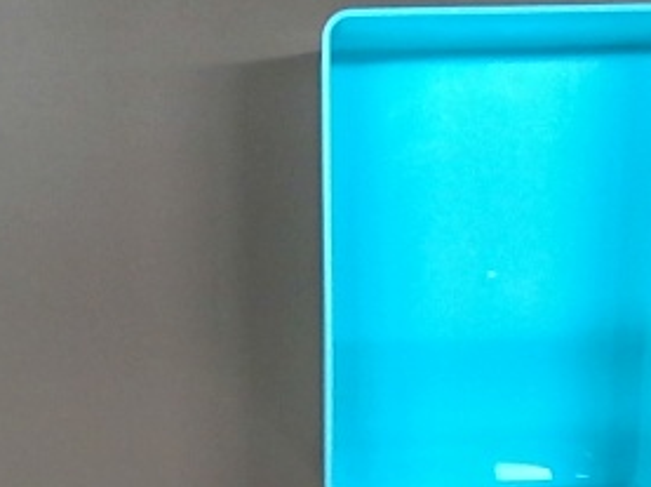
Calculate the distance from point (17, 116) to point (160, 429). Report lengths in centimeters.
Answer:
22.7 centimeters
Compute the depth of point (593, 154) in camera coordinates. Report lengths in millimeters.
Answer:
617 millimeters
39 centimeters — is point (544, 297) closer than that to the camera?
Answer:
no
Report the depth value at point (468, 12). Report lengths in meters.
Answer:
0.489 meters
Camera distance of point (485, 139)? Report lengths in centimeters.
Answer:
60.8 centimeters
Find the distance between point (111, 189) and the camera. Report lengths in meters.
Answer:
0.588 meters
